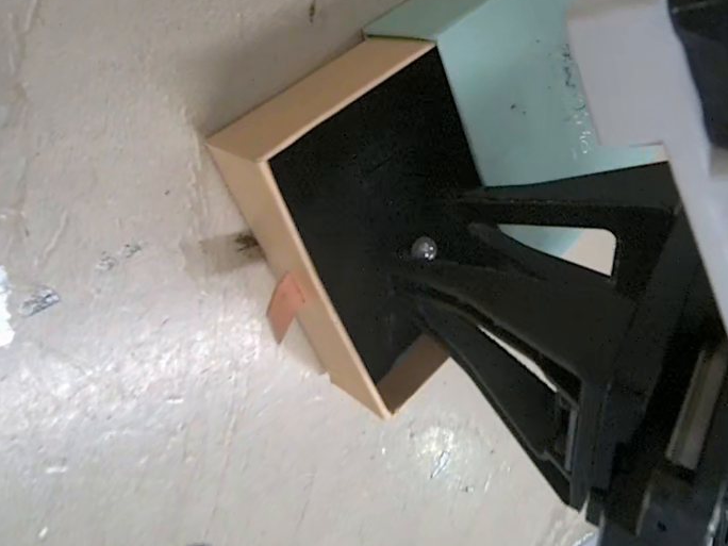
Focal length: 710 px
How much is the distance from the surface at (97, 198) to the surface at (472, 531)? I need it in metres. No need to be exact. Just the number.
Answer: 0.19
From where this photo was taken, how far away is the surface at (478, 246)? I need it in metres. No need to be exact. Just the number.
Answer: 0.21
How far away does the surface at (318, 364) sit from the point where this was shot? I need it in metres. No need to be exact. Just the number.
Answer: 0.24
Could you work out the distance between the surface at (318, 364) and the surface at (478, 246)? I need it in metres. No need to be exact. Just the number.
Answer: 0.06
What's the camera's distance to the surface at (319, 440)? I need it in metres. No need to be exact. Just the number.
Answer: 0.24
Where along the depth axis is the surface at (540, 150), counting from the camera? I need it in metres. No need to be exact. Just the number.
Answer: 0.22
